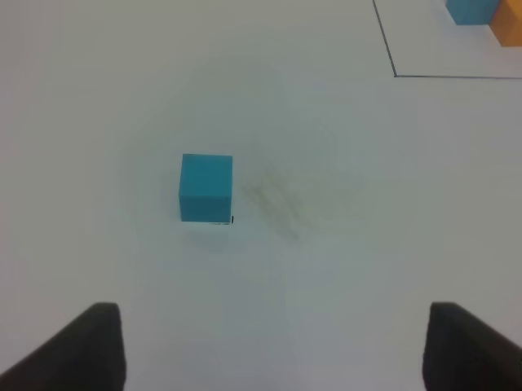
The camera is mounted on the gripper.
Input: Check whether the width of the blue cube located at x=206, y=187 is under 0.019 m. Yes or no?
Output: No
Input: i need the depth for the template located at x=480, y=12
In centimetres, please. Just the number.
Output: 56.5
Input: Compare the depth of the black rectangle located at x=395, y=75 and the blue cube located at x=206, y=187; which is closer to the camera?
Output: blue cube
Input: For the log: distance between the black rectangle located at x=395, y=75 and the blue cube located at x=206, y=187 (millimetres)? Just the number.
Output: 257
